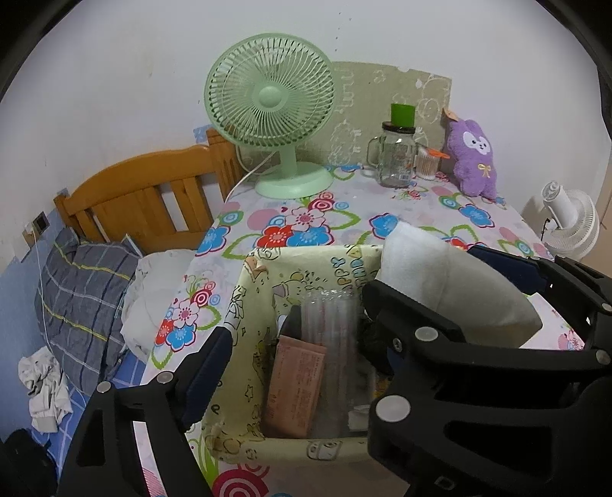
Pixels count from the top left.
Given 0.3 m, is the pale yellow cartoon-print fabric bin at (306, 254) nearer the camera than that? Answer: yes
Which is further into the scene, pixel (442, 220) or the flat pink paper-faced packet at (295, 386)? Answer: pixel (442, 220)
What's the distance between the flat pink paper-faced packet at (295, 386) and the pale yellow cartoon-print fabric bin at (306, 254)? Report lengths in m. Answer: 0.103
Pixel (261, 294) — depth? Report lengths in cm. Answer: 19.9
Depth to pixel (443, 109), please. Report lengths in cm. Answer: 43.3
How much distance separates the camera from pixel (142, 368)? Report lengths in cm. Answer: 49.5
